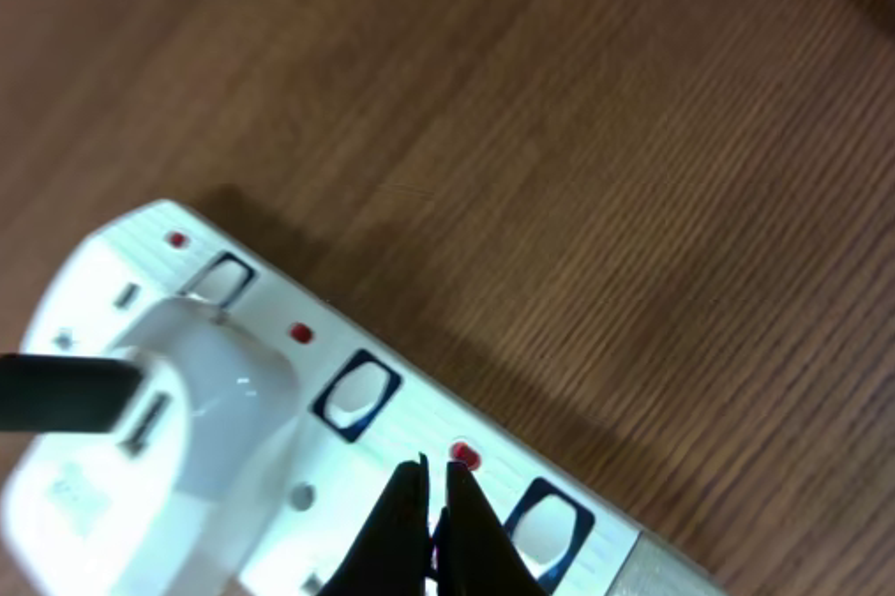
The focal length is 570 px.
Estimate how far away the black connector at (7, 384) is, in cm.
10.4
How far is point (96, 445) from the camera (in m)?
0.119
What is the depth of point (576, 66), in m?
0.172
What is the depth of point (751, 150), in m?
0.150
